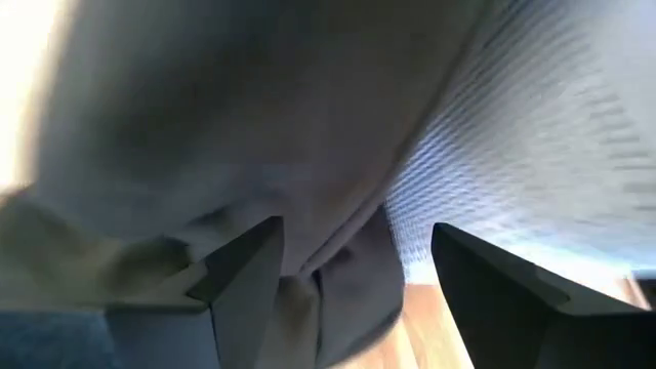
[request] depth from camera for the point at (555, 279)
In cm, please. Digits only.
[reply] 6.6
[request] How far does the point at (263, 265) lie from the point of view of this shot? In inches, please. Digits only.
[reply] 3.2
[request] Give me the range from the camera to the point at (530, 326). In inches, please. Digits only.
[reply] 2.5
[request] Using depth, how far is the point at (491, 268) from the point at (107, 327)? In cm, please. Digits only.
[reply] 7.2
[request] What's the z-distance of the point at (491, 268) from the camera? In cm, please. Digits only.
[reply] 7.4
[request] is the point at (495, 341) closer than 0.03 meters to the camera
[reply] no
